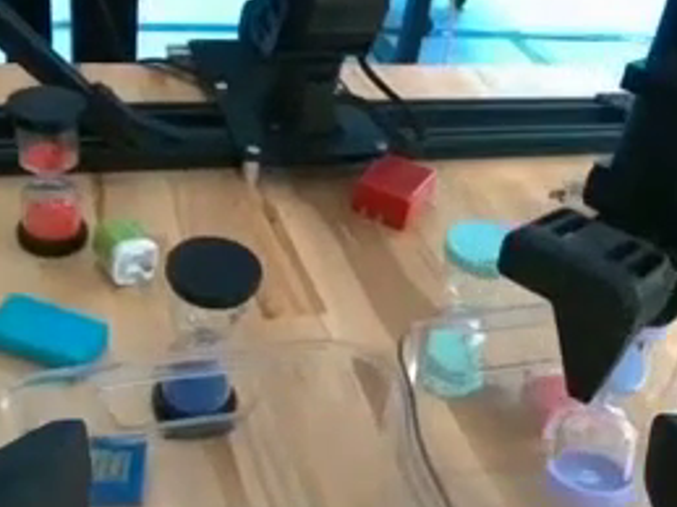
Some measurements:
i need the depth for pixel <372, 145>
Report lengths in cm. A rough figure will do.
69 cm.

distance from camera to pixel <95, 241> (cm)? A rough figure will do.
55 cm.

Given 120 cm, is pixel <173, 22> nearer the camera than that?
Nope.

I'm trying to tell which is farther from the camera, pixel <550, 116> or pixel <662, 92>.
Pixel <550, 116>.

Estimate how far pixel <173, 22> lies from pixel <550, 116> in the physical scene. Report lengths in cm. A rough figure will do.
212 cm.

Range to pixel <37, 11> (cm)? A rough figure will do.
93 cm.

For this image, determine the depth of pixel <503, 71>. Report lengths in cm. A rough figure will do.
92 cm.

